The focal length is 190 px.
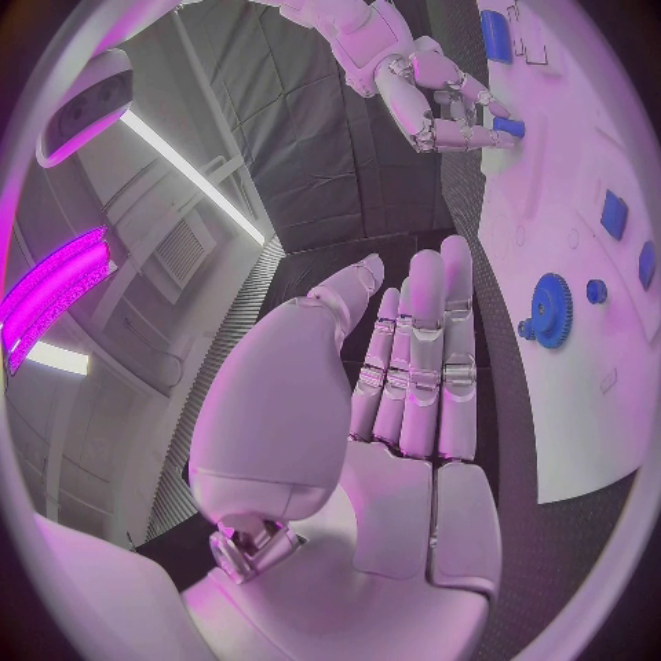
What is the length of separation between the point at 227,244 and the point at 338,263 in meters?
1.329

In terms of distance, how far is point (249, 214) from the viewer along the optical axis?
2040 millimetres

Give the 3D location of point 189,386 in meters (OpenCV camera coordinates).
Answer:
(-1.024, 0.309, 1.074)

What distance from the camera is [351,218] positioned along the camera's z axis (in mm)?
1163

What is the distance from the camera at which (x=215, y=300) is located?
141.4cm

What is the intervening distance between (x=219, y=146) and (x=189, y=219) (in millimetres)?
1157

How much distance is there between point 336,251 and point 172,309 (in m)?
1.440

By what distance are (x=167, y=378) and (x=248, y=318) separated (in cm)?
78.0

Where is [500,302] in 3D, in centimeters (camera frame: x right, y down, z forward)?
(26.4, -3.8, 22.7)

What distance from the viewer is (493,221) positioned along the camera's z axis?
224 mm

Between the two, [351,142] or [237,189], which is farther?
[237,189]

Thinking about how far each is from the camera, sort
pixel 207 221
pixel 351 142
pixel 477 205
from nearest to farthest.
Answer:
pixel 477 205, pixel 351 142, pixel 207 221

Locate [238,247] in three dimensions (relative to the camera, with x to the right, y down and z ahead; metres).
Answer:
(-1.000, -0.715, 1.752)

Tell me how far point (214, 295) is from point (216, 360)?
1.871 ft

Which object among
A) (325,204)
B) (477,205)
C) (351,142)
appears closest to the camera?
(477,205)

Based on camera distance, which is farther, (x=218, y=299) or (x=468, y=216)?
(x=218, y=299)

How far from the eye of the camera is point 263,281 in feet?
4.673

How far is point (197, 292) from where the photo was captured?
141.8cm

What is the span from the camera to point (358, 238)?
1261 mm

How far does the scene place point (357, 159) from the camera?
0.882 meters

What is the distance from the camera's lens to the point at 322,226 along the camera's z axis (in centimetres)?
126.5

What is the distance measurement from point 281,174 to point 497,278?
1266 mm

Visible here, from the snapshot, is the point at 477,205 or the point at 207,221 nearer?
the point at 477,205
